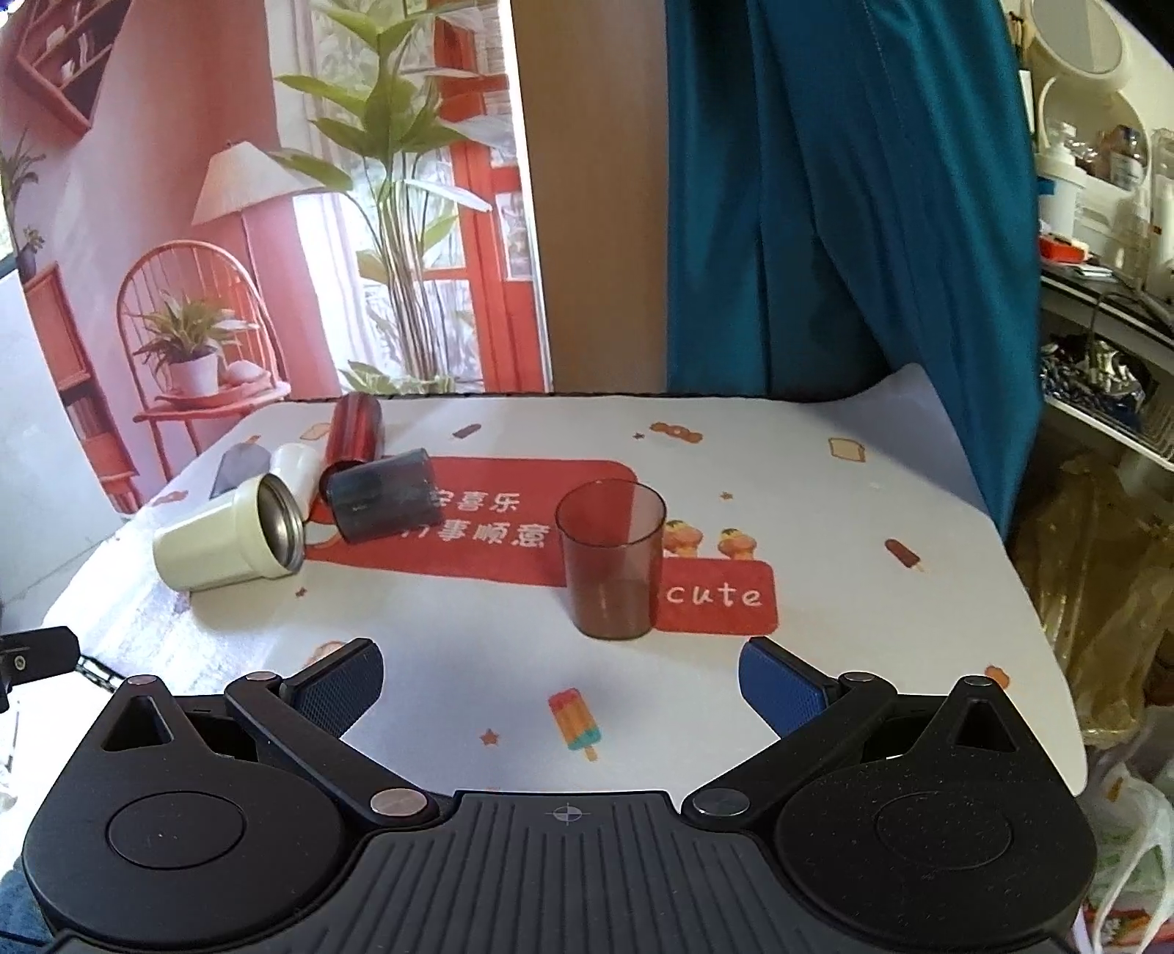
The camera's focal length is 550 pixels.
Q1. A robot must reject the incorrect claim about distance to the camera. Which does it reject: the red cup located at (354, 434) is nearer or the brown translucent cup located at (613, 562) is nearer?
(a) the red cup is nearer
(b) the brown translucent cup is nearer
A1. a

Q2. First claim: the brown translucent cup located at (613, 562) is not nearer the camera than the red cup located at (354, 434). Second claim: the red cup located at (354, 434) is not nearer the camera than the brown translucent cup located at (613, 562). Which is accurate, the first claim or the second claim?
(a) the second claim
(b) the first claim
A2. a

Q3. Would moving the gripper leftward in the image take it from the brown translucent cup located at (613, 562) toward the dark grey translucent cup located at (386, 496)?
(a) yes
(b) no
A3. a

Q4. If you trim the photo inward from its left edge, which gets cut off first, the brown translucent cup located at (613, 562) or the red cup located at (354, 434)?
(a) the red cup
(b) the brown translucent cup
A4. a

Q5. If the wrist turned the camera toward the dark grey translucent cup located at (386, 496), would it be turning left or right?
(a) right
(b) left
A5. b

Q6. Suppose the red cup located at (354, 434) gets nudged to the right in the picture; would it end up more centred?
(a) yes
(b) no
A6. a

